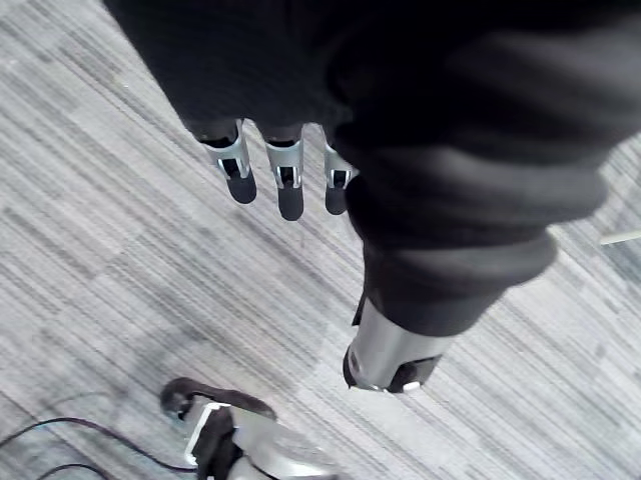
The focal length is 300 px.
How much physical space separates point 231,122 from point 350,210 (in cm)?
5.4

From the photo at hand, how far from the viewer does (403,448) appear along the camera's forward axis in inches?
23.09

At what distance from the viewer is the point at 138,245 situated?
53.9 centimetres

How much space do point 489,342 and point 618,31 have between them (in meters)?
0.730

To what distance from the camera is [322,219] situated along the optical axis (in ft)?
1.990

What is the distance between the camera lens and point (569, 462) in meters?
0.671

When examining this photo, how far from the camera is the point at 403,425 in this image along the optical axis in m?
0.592

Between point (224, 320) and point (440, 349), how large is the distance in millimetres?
513

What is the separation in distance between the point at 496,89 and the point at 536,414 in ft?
2.765

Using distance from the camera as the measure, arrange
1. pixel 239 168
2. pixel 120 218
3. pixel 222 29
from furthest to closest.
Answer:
pixel 120 218, pixel 239 168, pixel 222 29

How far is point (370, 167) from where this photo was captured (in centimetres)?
6.7

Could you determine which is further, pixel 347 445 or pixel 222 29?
pixel 347 445

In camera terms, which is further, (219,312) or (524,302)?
(524,302)

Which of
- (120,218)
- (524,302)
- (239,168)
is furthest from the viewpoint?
(524,302)

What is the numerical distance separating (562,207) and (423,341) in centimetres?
5.2

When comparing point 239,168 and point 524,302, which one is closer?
point 239,168

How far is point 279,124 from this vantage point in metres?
0.088

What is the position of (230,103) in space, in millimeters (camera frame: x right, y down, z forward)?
(-27, -40, 83)

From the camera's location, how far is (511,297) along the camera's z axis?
2.266 ft

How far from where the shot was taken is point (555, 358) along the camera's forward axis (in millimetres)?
698

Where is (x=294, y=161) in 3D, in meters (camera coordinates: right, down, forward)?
(-0.019, -0.049, 0.166)

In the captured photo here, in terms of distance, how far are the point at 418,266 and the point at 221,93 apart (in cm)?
6.8

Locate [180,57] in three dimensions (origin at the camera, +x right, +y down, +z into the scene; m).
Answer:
(-0.035, -0.045, 0.070)
